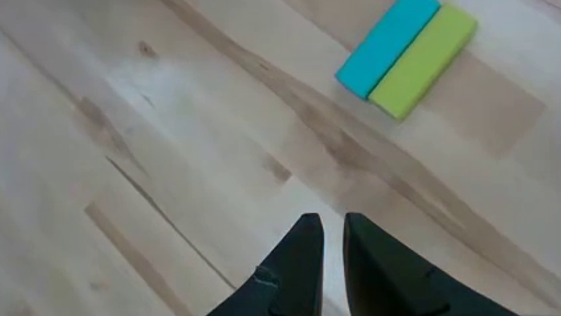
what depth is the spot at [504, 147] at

25.3 cm

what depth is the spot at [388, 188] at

27.2 cm

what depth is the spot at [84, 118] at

35.1 cm

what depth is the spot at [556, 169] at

24.3 cm

